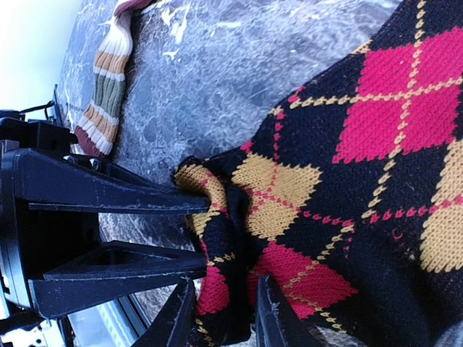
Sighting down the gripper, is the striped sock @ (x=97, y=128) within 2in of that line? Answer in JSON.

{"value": false}

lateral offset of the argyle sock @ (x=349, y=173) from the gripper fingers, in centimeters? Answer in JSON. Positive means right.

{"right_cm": 3.7}

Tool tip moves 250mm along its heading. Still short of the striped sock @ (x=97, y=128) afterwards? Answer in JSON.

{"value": false}

